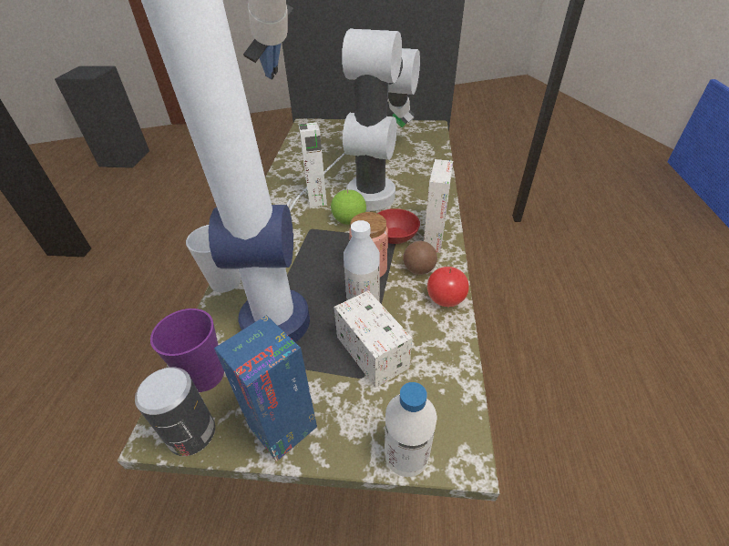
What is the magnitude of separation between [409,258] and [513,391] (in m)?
0.88

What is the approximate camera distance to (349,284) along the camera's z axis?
69.4 centimetres

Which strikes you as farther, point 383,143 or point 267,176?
point 267,176

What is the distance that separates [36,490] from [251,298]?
3.729 ft

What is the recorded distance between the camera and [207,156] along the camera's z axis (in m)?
0.47

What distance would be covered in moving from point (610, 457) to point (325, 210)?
1.13 meters

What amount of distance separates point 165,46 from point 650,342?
1.79m

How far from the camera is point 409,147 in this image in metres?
1.23

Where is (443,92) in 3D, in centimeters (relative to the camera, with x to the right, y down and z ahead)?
(25.1, -57.5, 131.0)

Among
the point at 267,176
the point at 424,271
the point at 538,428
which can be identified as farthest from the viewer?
the point at 538,428

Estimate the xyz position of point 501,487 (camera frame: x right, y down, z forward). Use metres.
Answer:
(0.397, 0.621, 1.191)

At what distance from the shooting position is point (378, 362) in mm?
596

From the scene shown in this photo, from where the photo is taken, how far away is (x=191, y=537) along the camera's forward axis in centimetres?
111.5

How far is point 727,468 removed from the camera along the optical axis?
121.6 cm

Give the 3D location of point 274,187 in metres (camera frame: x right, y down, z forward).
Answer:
(-0.235, -0.223, 1.080)

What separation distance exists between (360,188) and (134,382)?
1122 millimetres

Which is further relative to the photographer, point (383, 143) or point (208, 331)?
point (383, 143)

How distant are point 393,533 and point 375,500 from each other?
93mm

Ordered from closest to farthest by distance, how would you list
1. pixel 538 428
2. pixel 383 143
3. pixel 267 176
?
pixel 383 143
pixel 267 176
pixel 538 428

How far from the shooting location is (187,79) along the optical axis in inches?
15.77

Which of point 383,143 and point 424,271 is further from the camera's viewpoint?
point 383,143

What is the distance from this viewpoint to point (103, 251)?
2030 millimetres

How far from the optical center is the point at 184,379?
1.686 ft
